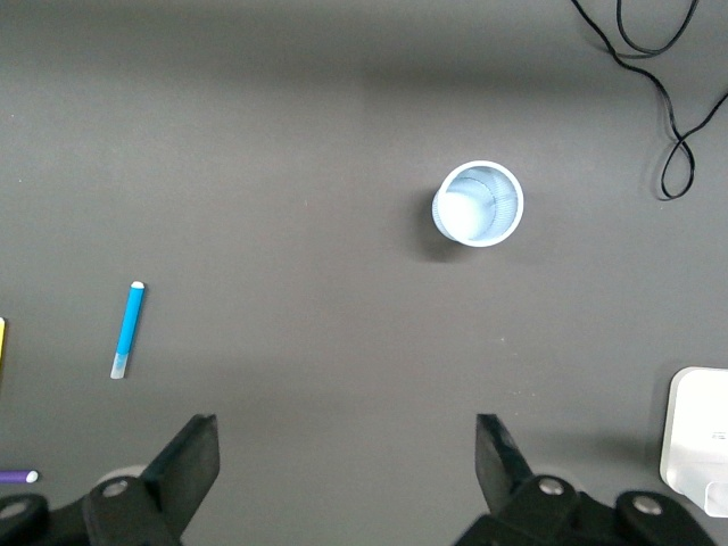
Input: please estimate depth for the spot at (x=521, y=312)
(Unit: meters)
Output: Somewhere near 0.566 meters.
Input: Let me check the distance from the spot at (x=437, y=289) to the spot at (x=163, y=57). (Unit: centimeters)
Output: Close to 45.4 centimeters.
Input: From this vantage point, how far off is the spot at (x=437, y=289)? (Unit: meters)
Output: It's 0.565 meters away.
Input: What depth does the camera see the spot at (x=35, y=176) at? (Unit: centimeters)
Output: It's about 56.4 centimeters away.
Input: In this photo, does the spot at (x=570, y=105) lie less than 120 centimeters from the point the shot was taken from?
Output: Yes.
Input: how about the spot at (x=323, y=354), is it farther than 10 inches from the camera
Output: Yes.
